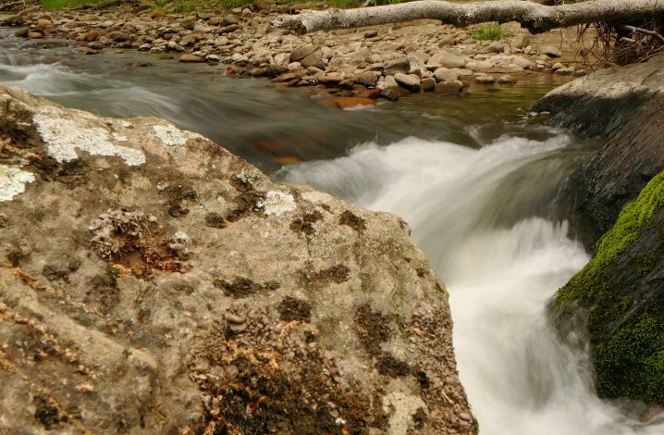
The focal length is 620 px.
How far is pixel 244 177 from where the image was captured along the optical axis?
289 centimetres

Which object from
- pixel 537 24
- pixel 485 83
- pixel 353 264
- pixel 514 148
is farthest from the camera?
pixel 485 83

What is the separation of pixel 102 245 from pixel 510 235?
4.29 metres

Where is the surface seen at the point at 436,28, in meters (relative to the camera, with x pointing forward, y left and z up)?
(15.55, -2.67, 4.80)

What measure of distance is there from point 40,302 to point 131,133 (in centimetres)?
113

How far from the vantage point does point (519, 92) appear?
11276mm

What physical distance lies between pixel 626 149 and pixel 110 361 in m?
4.71

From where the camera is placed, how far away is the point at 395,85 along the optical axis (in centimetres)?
1144

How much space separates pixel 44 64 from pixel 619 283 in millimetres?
14209

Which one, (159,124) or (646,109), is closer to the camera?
(159,124)

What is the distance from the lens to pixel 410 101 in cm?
1098

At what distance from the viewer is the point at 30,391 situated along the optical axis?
61.0 inches

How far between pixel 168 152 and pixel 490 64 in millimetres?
11377

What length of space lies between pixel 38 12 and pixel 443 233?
23184 mm

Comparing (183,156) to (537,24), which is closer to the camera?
(183,156)

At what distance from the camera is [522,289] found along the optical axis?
4.91m

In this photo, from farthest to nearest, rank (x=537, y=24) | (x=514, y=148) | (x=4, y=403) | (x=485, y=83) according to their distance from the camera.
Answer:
(x=485, y=83), (x=514, y=148), (x=537, y=24), (x=4, y=403)

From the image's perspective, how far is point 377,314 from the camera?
8.19 ft

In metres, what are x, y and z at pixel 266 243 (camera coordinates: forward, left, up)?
(2.64, 0.27, -0.11)

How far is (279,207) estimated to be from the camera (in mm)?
2786

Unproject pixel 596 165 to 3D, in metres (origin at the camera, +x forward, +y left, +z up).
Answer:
(5.51, -2.43, 0.48)

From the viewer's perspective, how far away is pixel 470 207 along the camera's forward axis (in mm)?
6486

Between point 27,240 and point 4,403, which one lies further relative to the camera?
point 27,240
